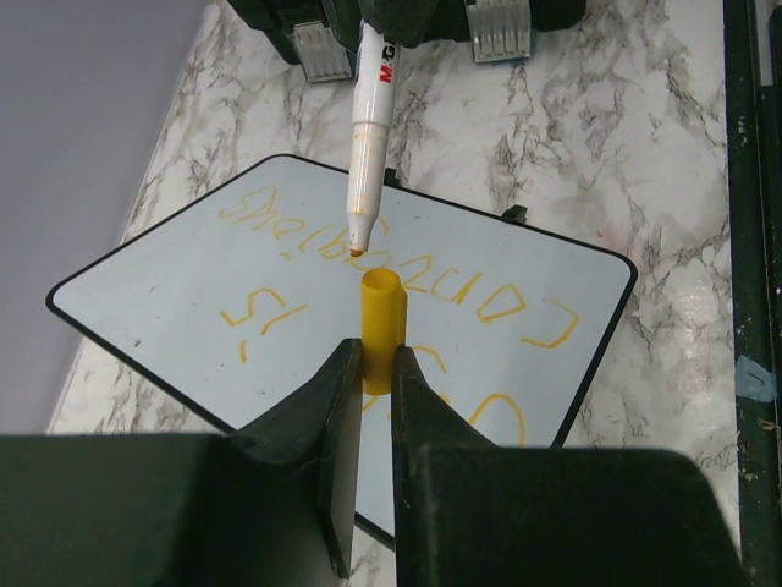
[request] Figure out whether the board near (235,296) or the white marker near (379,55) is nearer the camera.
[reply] the white marker
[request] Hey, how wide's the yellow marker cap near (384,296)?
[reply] ~1.3 cm
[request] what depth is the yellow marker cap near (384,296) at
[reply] ~13.0 cm
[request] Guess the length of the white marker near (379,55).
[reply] ~4.9 cm
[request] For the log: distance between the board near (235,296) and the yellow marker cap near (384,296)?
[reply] ~29.1 cm
